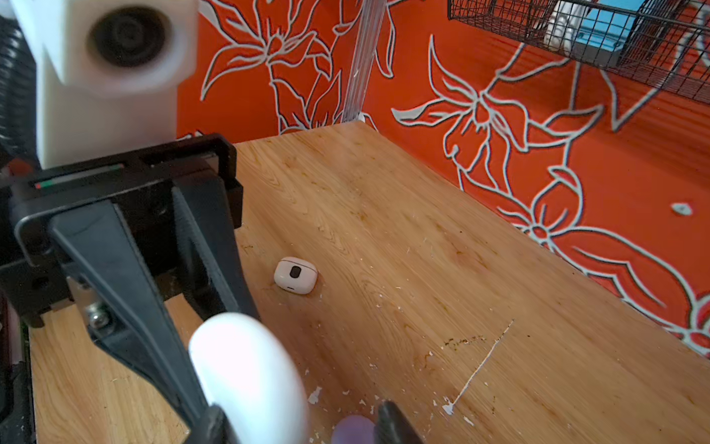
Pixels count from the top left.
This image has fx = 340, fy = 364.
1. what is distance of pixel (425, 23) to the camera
Roughly 72.5 centimetres from the viewpoint.
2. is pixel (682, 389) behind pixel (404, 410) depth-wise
yes
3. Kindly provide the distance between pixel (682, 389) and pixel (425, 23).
Roughly 66.8 centimetres.
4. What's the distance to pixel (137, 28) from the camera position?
7.8 centimetres.
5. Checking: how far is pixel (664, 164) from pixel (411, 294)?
About 38.0 centimetres.
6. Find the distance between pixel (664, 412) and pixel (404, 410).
Around 30.7 centimetres, point to point.
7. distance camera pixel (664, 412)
It's about 43.9 centimetres away.
